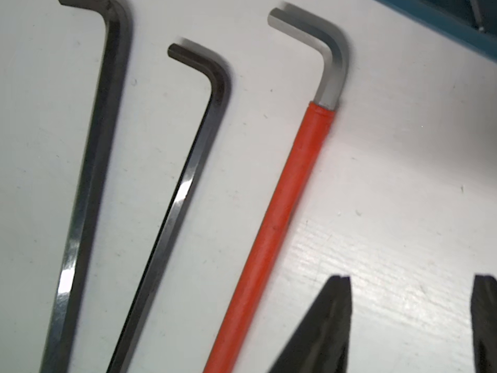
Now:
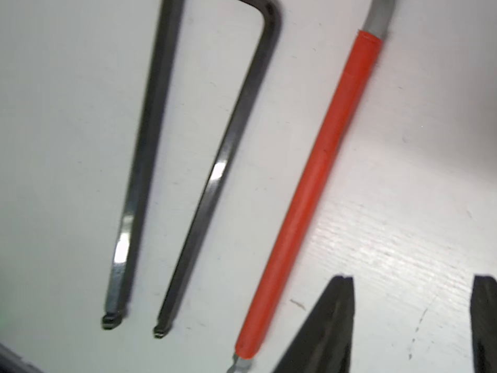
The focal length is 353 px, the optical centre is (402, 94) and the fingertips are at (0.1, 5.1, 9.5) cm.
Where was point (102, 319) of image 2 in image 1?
out of view
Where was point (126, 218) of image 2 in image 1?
[65, 270]
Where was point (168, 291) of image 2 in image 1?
[108, 372]
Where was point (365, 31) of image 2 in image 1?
[317, 103]
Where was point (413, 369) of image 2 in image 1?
out of view
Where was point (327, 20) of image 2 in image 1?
[278, 86]
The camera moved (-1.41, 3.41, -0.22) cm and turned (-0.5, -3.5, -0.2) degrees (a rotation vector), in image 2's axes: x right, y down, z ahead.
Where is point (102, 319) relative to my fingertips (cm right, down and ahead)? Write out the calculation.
Same point in image 1: out of view, so can't triangulate
Depth ≈ 22.0 cm
Right of the camera ≈ -18.8 cm
Down from the camera ≈ 13.1 cm
Offset = (right, down, depth) - fingertips = (-18.8, 13.1, 22.0) - (0.1, 5.1, 9.5) = (-18.9, 8.0, 12.5) cm
Is that point where the fingertips would close? no
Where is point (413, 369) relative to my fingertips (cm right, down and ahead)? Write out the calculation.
Same point in image 1: out of view, so can't triangulate
Depth ≈ 18.6 cm
Right of the camera ≈ 0.5 cm
Down from the camera ≈ 13.5 cm
Offset = (right, down, depth) - fingertips = (0.5, 13.5, 18.6) - (0.1, 5.1, 9.5) = (0.4, 8.4, 9.1) cm
Is that point where the fingertips would close? no
